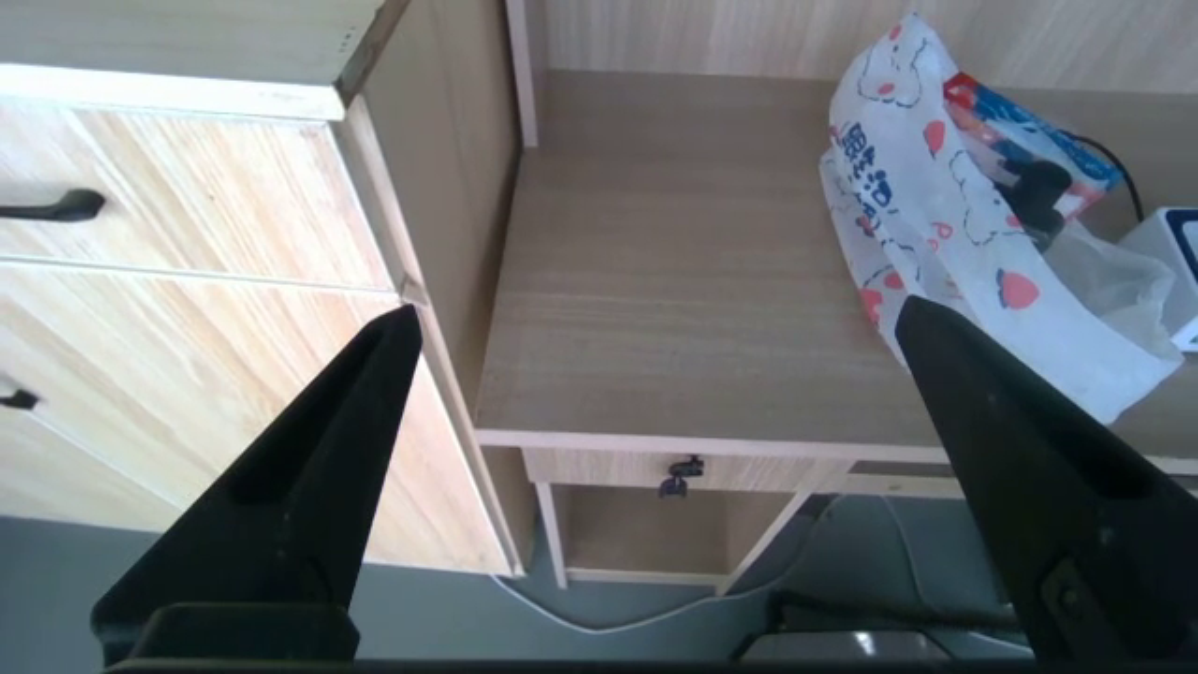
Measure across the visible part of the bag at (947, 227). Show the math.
Actual size ≈ 32.7 cm
Edge pixels: (831, 110), (1126, 407)
Apparent size = √((1126 - 831)² + (407 - 110)²) = 419 px
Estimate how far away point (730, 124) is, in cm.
67.1
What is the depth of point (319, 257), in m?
0.38
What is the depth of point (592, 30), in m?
0.68
